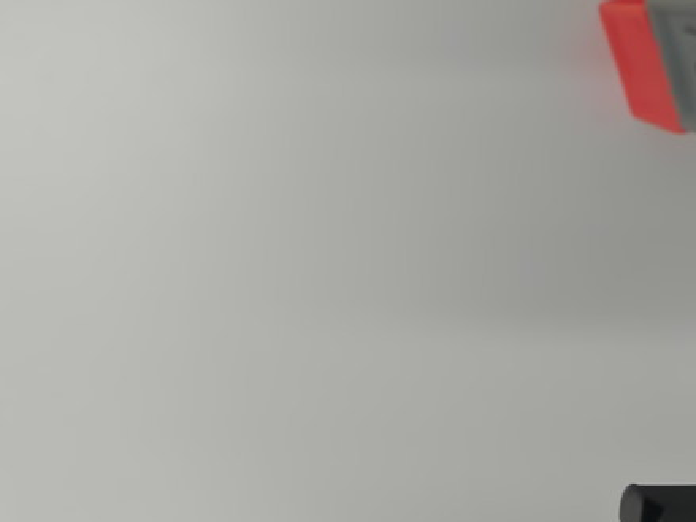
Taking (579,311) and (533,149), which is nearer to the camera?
(533,149)

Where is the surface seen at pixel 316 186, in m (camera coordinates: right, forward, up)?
(-0.015, 0.388, 0.036)

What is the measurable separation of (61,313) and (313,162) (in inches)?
5.93

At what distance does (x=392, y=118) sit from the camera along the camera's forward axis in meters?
0.378

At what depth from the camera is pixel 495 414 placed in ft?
1.406

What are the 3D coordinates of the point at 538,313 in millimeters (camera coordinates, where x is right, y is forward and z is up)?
(96, 411, -27)

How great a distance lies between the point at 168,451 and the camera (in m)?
0.431

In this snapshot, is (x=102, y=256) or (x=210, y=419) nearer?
(x=102, y=256)

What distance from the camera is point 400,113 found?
0.378 metres

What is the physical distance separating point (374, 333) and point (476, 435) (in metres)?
0.081

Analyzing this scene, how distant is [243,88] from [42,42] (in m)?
0.093

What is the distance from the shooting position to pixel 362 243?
397 mm

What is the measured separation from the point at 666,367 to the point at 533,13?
19.2 centimetres

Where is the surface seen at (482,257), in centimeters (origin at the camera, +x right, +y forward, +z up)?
(6.7, 40.1, 0.1)

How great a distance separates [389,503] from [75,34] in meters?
0.290

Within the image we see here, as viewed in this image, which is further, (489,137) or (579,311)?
(579,311)

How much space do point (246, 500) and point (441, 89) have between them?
9.59 inches

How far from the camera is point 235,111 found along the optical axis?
0.376 metres

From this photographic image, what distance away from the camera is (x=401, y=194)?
15.34 inches

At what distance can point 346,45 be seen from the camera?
1.208ft

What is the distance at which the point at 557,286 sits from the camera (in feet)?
1.334
